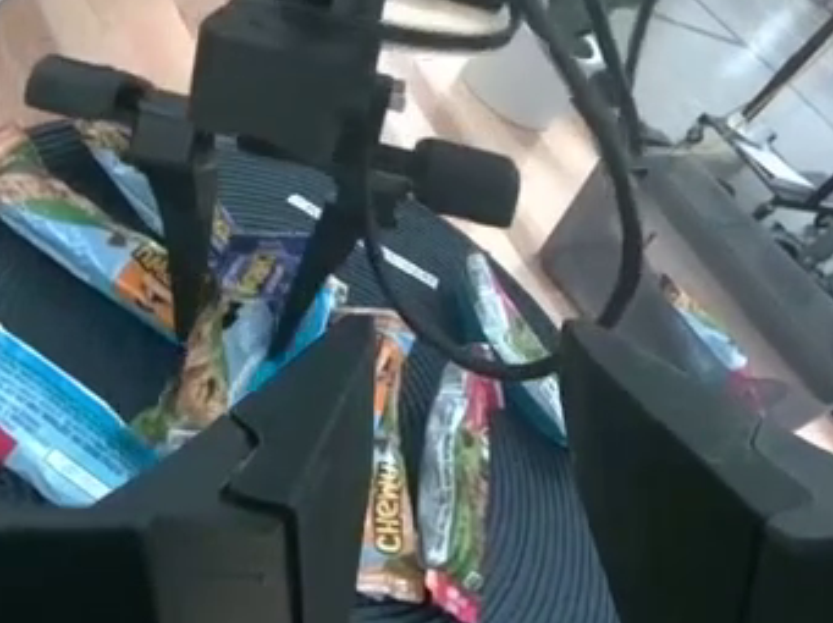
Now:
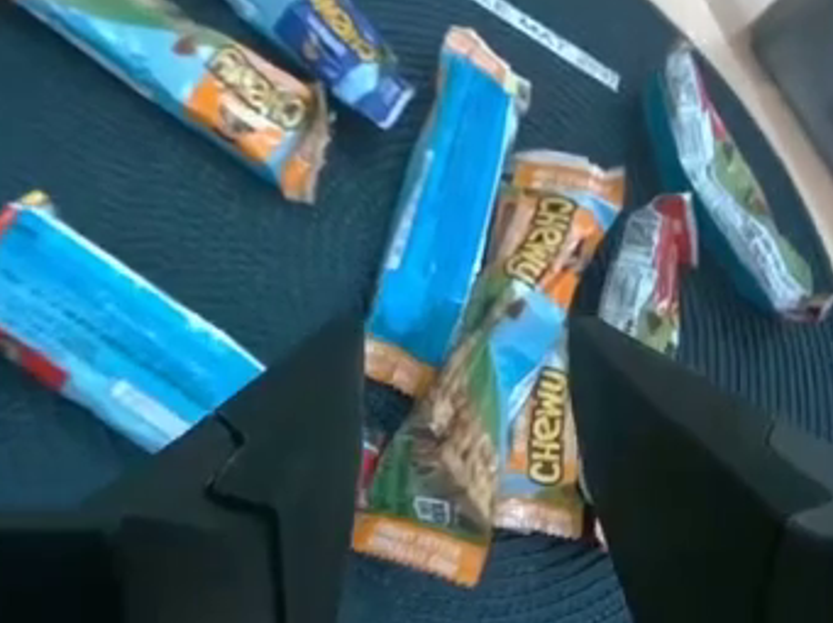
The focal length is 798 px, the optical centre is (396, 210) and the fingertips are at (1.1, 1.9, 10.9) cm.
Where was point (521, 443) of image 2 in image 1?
[369, 519]
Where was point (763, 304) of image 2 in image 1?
[559, 440]
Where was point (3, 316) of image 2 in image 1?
out of view
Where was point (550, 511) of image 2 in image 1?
[397, 579]
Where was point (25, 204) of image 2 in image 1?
out of view
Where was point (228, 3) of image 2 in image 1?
[144, 220]
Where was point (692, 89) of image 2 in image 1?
[487, 279]
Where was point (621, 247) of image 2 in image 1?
[440, 386]
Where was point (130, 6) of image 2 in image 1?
[78, 213]
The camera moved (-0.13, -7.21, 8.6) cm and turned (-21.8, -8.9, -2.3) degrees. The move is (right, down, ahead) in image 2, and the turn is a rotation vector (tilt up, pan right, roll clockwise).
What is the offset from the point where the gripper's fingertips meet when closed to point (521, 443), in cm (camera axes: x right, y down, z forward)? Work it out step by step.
Match in image 1: (369, 519)
Lens distortion: small
Corrected for the turn = (369, 519) rotated by (21.8, 8.9, 2.3) degrees = (487, 203)
Parallax in y = 203 - 443 = -240 px
Pixels from centre = 203 - 210 = -7 px
Depth = (focal length * move down - pixels from centre * move ahead) / parallax = (798 * (-7.21) - (-7) * 8.6) / (-240) = (-5753.58 - (-60.2)) / (-240) = -5693.38 / (-240) = 23.7 cm
Right of the camera = (x - centre x) * depth / focal length = (521 - 396) * 23.7 / 798 = 3.7 cm
Down from the camera = (y - centre y) * depth / focal length = (443 - 210) * 23.7 / 798 = 6.9 cm
From the fingertips = (right, down, depth) - fingertips = (3.7, 6.9, 23.7) - (1.1, 1.9, 10.9) = (2.6, 5.0, 12.8) cm
Between the fingers? no
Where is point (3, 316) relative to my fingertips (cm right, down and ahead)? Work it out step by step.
Match in image 1: out of view, so can't triangulate
Depth by eye ≈ 19.1 cm
Right of the camera = (x - centre x) * depth / focal length = (3 - 396) * 19.1 / 798 = -9.4 cm
Down from the camera = (y - centre y) * depth / focal length = (316 - 210) * 19.1 / 798 = 2.5 cm
From the fingertips = (right, down, depth) - fingertips = (-9.4, 2.5, 19.1) - (1.1, 1.9, 10.9) = (-10.5, 0.6, 8.2) cm
Between the fingers? no
